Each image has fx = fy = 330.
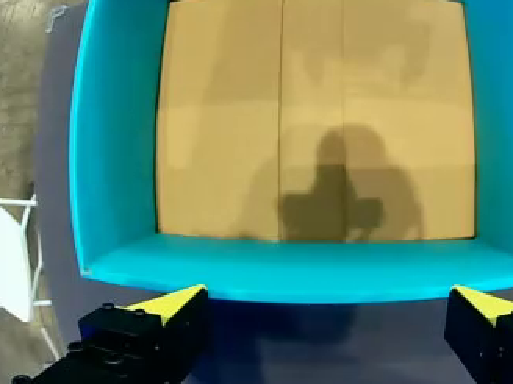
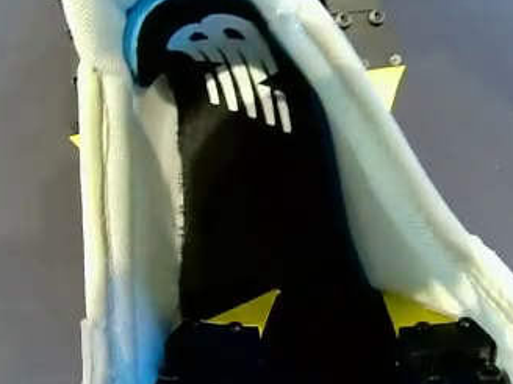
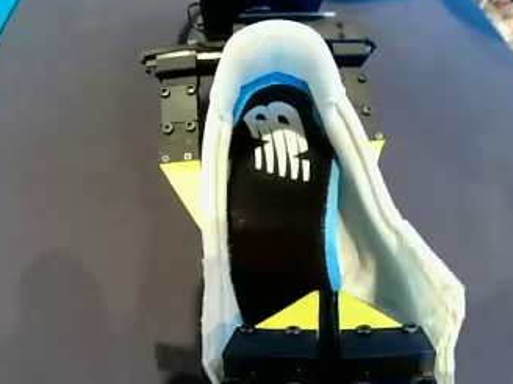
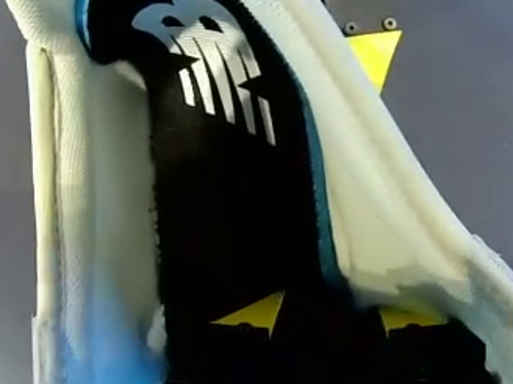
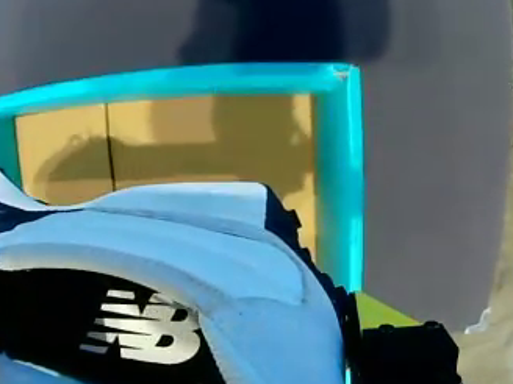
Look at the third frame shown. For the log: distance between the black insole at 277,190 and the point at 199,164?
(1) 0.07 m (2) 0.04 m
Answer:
(2) 0.04 m
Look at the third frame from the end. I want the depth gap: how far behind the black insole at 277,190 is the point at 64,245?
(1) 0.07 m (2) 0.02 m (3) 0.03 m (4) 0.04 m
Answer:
(4) 0.04 m
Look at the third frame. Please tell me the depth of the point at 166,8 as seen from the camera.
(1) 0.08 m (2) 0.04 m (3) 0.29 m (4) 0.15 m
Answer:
(3) 0.29 m
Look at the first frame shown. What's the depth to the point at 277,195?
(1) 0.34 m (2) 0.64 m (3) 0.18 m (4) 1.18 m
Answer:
(1) 0.34 m
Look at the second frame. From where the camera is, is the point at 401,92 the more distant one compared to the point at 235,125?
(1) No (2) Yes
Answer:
(2) Yes
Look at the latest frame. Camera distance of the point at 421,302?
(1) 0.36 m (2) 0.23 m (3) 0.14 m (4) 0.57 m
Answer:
(1) 0.36 m
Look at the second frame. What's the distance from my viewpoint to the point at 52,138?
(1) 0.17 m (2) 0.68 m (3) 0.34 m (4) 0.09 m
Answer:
(1) 0.17 m
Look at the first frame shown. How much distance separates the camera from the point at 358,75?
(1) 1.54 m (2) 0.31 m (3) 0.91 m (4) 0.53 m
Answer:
(2) 0.31 m
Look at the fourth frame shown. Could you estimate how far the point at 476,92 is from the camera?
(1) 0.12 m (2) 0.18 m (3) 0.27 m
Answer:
(1) 0.12 m
